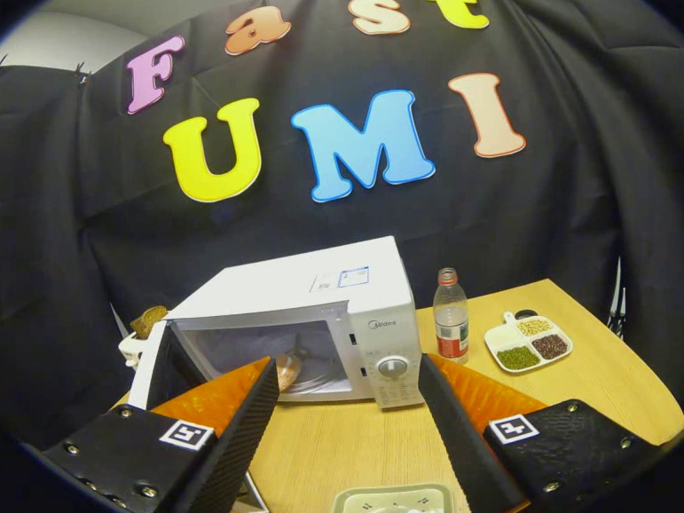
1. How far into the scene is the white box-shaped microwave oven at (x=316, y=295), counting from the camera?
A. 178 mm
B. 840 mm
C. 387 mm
C. 387 mm
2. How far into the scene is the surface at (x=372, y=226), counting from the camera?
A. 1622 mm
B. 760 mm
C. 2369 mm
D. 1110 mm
B. 760 mm
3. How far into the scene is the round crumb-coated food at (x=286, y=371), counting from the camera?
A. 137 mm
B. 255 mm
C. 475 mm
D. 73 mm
C. 475 mm
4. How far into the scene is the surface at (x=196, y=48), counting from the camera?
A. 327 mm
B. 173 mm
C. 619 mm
C. 619 mm
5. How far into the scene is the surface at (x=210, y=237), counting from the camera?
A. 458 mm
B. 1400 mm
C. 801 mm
C. 801 mm
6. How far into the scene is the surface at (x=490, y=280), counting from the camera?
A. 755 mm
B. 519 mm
A. 755 mm
